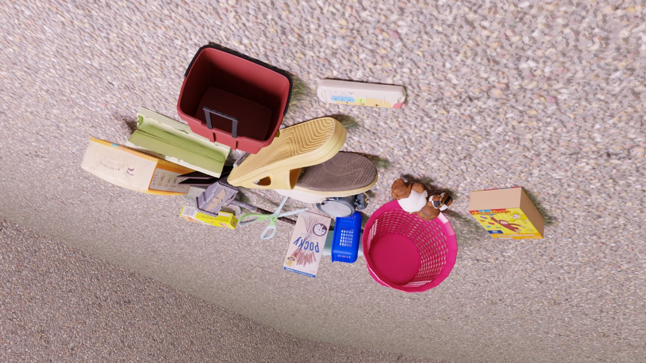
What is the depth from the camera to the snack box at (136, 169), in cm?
95.7
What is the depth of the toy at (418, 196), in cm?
85.6
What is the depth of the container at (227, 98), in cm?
65.0
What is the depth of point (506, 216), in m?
0.82
